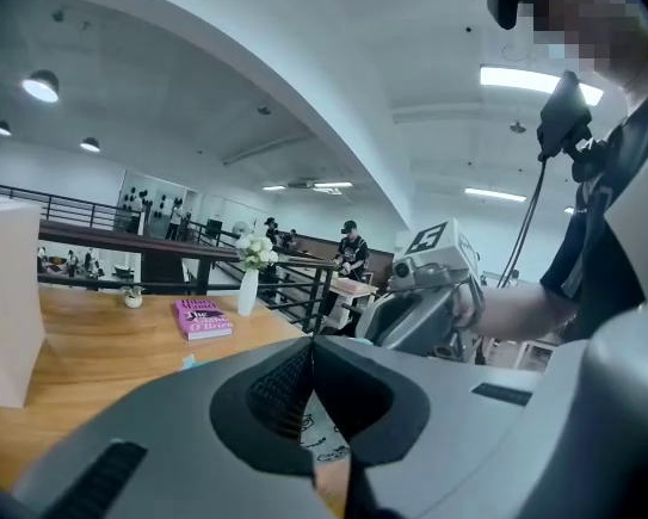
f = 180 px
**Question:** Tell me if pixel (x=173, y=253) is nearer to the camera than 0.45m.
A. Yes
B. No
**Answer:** B

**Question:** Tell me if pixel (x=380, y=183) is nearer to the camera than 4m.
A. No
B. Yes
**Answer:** B

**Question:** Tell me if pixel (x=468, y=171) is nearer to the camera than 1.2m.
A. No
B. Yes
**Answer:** A

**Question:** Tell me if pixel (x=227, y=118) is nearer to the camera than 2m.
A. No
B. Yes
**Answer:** A

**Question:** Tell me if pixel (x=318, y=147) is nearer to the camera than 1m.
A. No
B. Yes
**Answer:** A

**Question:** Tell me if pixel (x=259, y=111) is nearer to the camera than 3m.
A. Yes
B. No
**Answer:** A

